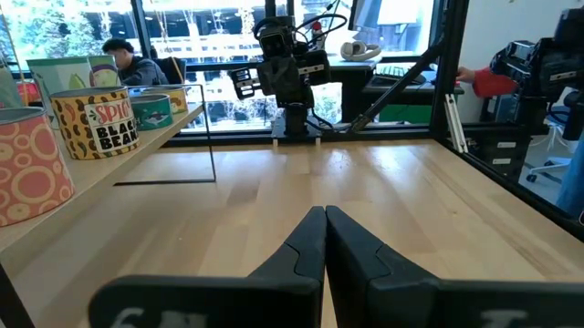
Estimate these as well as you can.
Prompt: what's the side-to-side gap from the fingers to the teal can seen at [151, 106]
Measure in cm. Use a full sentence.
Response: For the fingers to line up with the teal can seen at [151, 106], the hand should shift 18.3 cm to the left.

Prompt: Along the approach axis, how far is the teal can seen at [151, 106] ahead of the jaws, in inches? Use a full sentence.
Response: The approach depth from the fingertips to the teal can seen at [151, 106] is about 10.2 in.

